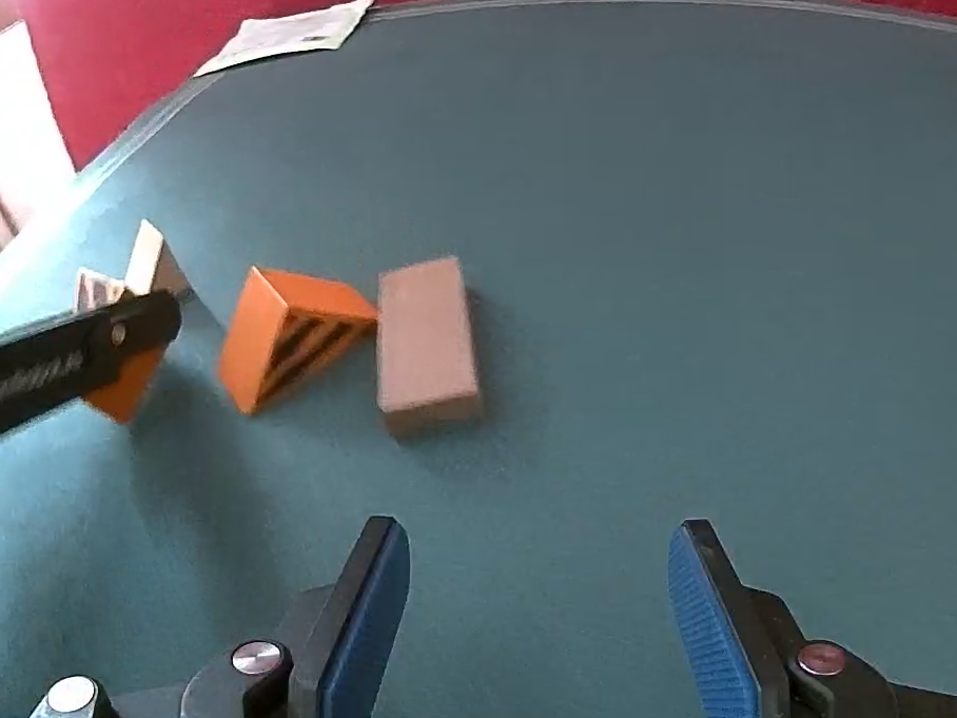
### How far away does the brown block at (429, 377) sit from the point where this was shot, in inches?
Close to 6.9 inches.

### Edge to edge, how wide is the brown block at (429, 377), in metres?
It measures about 0.028 metres.

